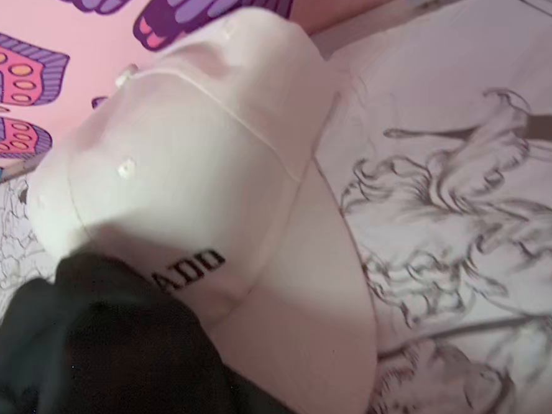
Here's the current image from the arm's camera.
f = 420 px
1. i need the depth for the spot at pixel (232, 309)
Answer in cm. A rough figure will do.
The depth is 22 cm.
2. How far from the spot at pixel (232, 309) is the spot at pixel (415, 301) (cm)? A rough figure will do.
approx 9 cm
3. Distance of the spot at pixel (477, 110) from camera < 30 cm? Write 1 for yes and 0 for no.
1
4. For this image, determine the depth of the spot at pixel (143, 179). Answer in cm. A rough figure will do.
About 16 cm from the camera.
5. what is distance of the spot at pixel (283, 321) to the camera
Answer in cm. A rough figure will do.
The depth is 21 cm.
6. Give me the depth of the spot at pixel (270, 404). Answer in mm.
Its depth is about 152 mm.
